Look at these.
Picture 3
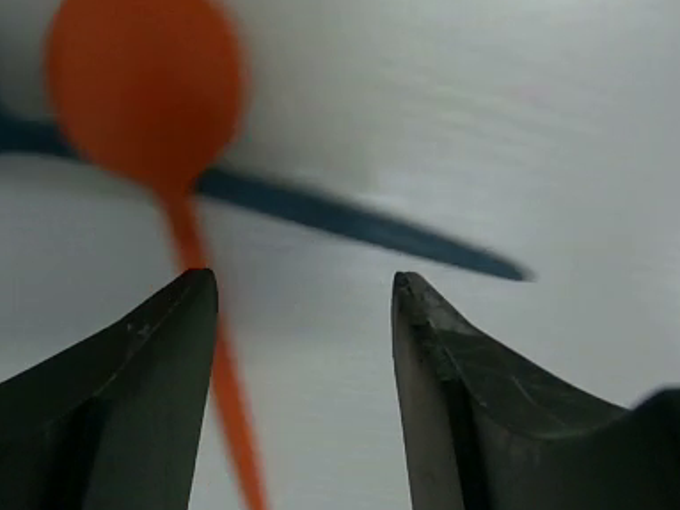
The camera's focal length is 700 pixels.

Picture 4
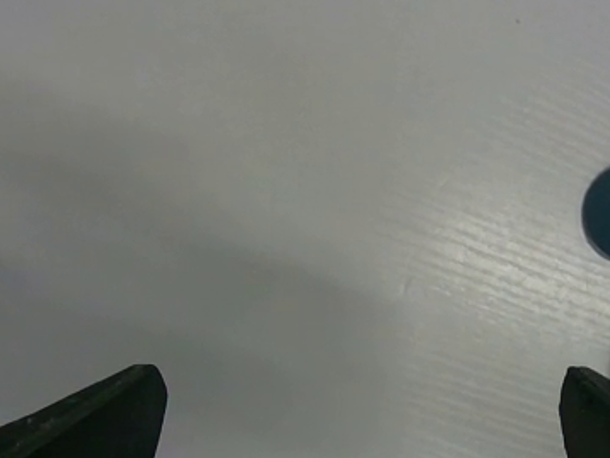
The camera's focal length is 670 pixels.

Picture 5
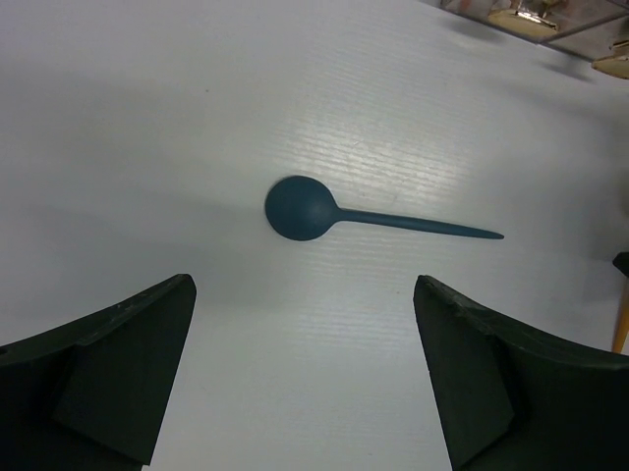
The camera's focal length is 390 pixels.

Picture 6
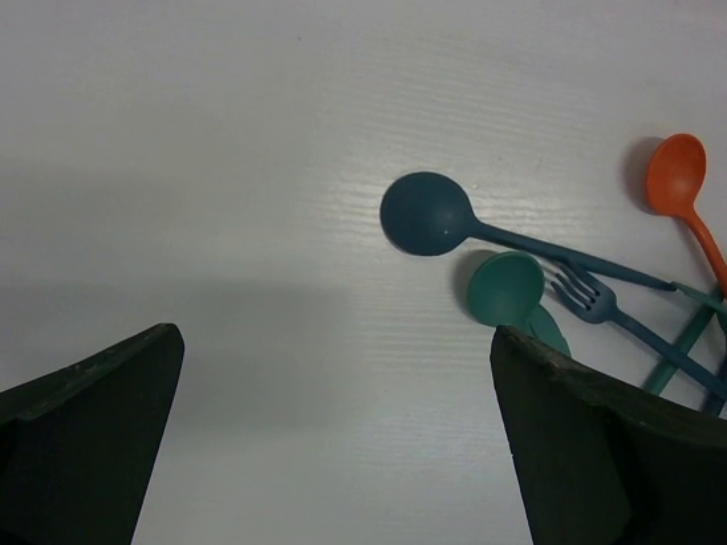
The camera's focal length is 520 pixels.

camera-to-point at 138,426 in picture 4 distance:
13.7 cm
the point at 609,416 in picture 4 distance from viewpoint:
11.0 cm
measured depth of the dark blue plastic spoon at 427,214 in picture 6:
25.5 cm
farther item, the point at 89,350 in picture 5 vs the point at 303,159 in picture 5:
The point at 303,159 in picture 5
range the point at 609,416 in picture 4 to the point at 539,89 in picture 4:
17.6 cm
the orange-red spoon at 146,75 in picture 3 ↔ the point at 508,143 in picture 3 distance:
8.9 cm
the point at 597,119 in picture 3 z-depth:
17.4 cm
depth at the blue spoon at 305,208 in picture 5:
24.6 cm
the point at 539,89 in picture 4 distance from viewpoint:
25.8 cm
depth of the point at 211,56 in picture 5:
22.2 cm
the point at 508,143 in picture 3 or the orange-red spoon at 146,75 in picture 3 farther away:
The point at 508,143 in picture 3
